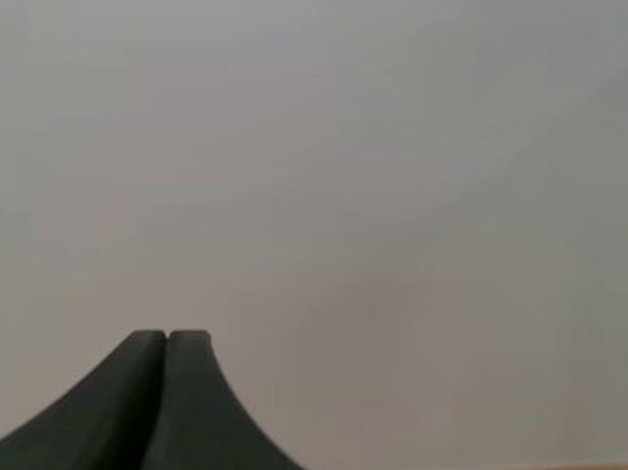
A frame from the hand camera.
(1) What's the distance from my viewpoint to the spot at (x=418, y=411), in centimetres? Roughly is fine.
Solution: 50 centimetres
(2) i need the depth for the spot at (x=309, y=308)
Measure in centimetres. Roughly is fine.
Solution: 45 centimetres
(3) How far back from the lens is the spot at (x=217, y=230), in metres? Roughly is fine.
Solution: 0.41 metres
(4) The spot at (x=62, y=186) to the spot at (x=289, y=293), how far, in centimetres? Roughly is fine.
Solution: 16 centimetres
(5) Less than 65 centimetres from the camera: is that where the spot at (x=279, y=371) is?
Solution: yep
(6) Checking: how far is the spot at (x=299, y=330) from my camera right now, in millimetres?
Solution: 452 millimetres
